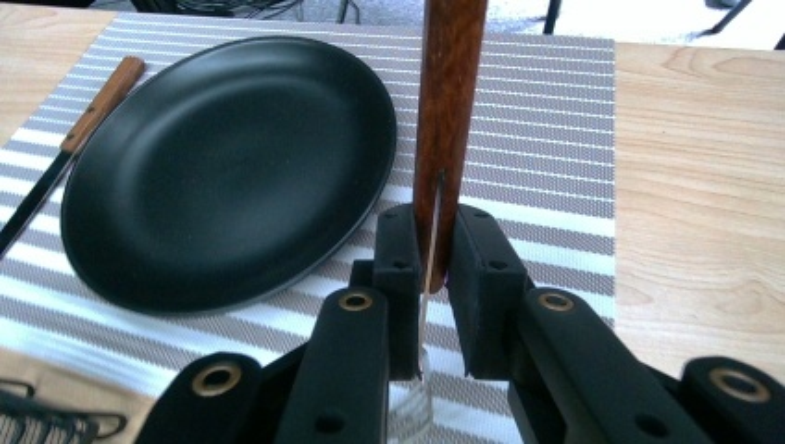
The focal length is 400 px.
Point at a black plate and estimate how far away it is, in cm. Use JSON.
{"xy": [226, 180], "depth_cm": 26.0}
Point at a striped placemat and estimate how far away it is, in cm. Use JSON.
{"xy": [537, 180], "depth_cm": 23.8}
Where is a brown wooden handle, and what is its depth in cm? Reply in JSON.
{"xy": [128, 69], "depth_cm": 33.3}
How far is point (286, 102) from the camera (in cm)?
28.3
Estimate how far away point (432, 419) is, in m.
0.18
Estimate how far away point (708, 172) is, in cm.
22.5
